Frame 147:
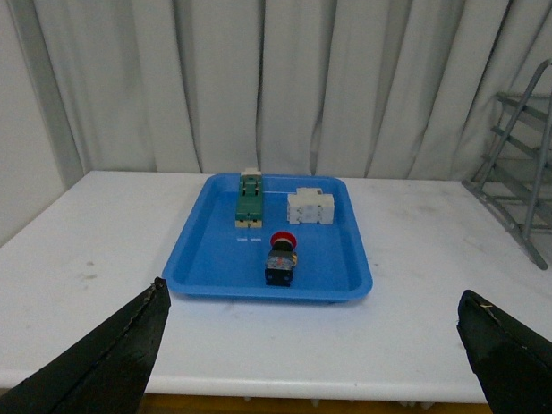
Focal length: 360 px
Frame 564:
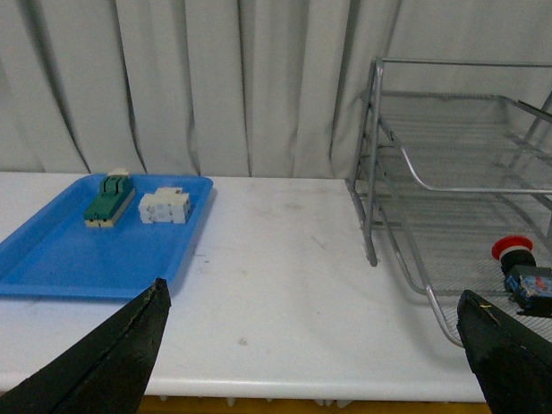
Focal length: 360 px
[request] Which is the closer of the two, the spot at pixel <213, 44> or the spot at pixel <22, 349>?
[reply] The spot at pixel <22, 349>
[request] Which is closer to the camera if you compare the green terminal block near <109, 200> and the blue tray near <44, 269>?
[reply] The blue tray
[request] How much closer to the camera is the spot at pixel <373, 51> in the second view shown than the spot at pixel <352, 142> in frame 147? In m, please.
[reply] 0.094 m
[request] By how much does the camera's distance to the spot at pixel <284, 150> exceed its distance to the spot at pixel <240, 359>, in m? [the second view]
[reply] 0.345 m
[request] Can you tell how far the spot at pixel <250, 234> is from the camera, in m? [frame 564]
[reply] 0.586 m
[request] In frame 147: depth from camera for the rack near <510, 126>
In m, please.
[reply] 0.621 m
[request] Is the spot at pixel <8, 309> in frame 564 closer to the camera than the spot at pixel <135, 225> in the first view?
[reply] Yes
